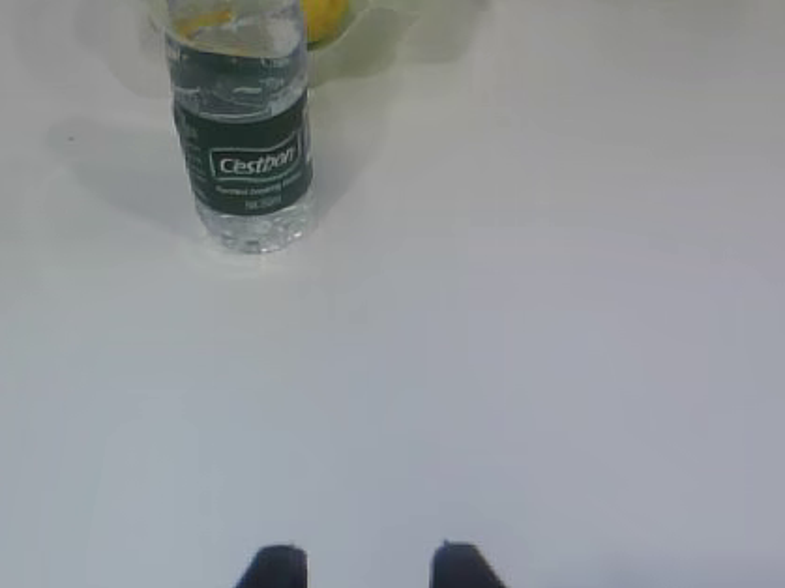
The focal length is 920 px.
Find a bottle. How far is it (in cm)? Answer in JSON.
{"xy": [238, 34], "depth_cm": 36.7}
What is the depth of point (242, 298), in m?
0.444
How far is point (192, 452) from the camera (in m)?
0.391
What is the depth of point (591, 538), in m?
0.364
